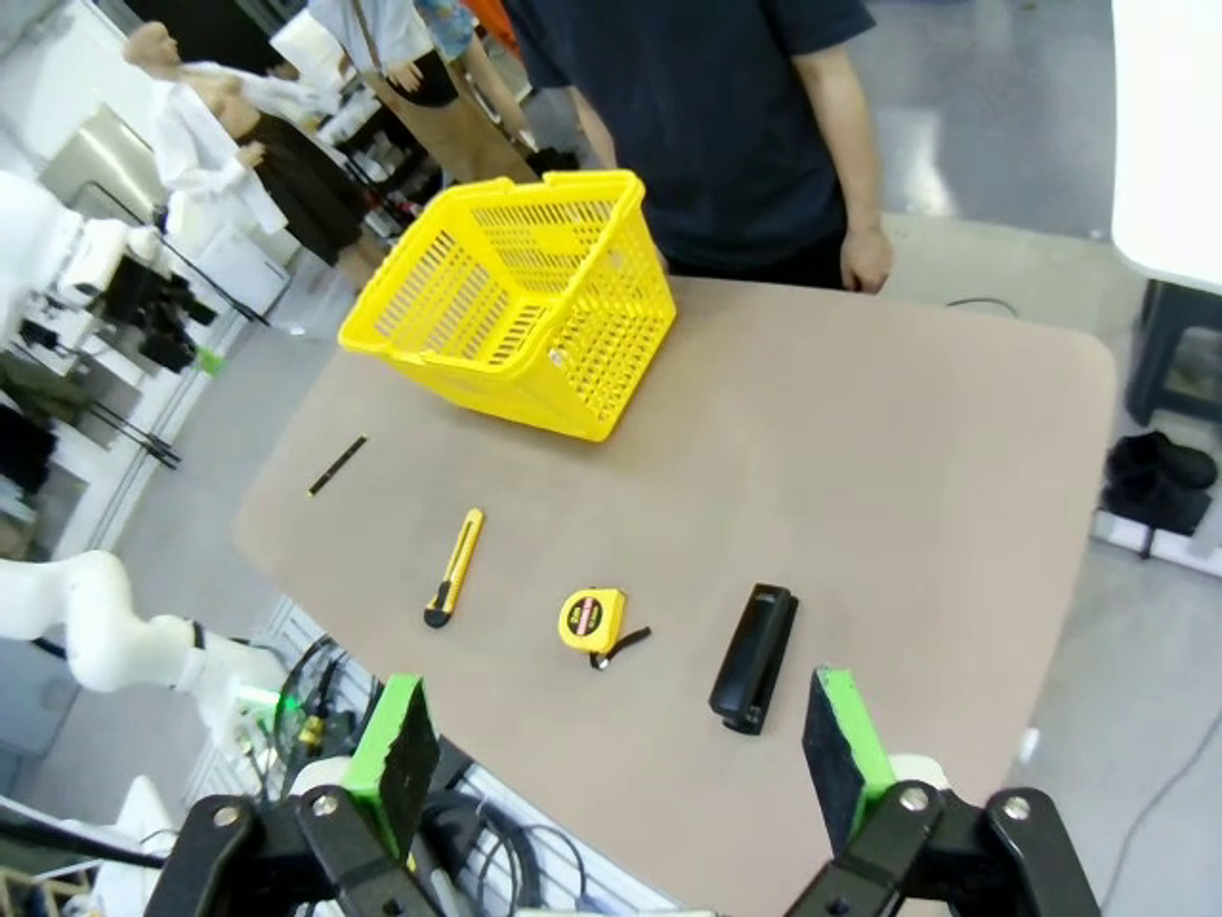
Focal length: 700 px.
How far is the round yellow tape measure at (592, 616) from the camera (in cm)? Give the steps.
True size ≈ 7.0 cm
Edge pixels: (575, 592), (618, 651)
Apparent size = √((618 − 575)² + (651 − 592)²) = 73 px
Depth = focal length × true size / apparent size = 700 × 7.0 / 73 = 67.1 cm
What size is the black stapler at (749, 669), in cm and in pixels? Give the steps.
True size ≈ 11.7 cm
Edge pixels: (730, 727), (777, 587)
Apparent size = √((777 − 730)² + (727 − 587)²) = 148 px
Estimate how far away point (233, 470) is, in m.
3.103
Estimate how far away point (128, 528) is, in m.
3.611
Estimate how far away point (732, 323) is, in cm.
75.1
